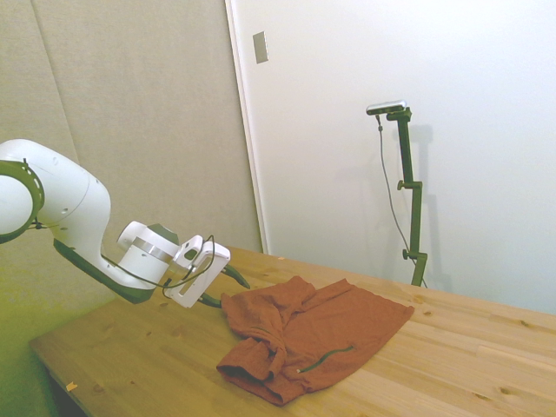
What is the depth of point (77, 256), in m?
0.602
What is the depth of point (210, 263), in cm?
88.2
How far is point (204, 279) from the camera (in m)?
0.898
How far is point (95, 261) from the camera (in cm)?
63.0
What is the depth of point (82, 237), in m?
0.585
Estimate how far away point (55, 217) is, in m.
0.538
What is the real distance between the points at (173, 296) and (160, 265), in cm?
19.1
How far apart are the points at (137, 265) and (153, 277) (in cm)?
4.3
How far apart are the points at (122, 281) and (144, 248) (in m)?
0.081
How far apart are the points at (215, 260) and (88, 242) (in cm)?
33.6
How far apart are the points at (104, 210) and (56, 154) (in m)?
0.116
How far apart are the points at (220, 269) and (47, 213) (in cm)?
44.7
